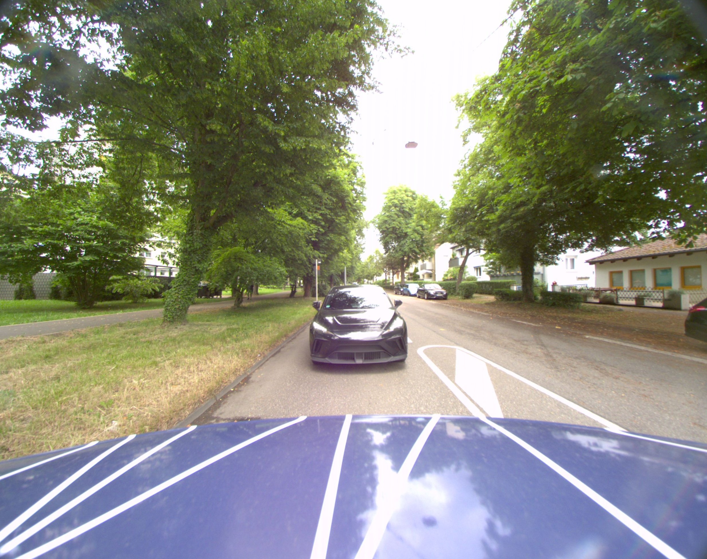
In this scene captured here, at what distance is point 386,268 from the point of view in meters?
57.3

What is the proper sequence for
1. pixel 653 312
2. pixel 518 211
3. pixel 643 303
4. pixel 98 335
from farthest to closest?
pixel 643 303, pixel 653 312, pixel 518 211, pixel 98 335

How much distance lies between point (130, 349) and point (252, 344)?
2.50m

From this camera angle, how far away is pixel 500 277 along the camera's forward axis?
25.6m

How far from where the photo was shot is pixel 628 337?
736 cm

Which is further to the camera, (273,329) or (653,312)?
(653,312)

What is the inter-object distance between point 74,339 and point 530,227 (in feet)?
54.3

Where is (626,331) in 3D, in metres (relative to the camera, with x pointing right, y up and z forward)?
(8.68, -1.65, 8.36)

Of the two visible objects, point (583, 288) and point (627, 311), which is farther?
point (583, 288)

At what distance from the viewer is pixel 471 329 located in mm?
8761

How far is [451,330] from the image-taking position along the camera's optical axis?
865cm

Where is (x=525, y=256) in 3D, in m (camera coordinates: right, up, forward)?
(9.31, 1.26, 14.28)

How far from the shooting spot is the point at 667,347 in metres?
6.28

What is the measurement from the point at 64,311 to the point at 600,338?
22524 mm

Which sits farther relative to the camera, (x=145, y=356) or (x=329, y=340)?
(x=145, y=356)

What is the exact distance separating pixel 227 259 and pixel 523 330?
11.2m

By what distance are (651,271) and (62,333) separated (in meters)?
26.5

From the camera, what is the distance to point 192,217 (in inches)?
245

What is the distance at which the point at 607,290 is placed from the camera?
15.9 meters

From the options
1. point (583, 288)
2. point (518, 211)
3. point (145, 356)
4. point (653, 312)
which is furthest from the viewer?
point (583, 288)

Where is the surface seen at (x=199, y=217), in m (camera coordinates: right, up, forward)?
(-3.81, 1.53, 6.38)

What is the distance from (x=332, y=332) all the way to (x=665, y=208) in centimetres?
1252

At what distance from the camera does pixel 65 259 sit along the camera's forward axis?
12.5 meters
